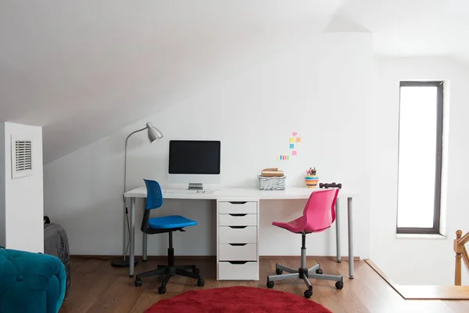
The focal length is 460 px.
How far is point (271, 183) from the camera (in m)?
4.301
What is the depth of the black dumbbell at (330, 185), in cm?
435.5
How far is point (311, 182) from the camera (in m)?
4.414
